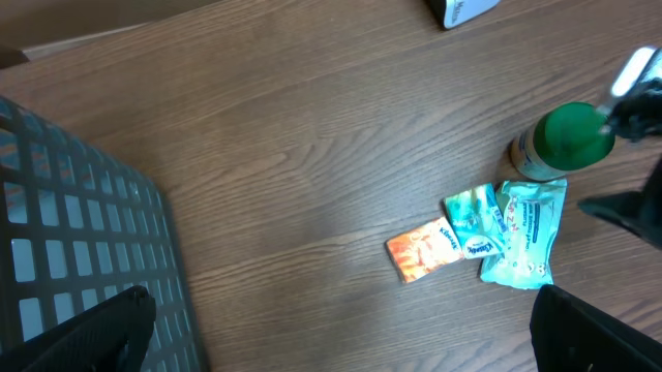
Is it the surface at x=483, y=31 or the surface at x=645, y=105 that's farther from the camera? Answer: the surface at x=483, y=31
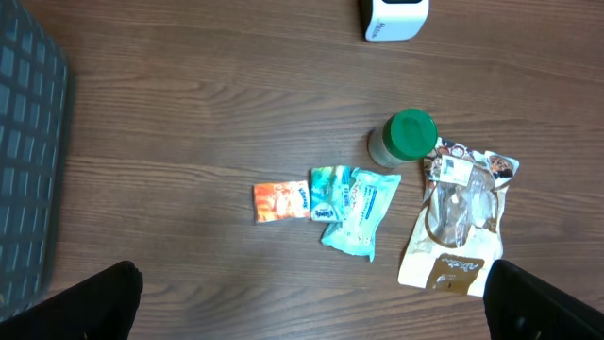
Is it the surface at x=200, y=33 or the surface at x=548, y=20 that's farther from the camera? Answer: the surface at x=548, y=20
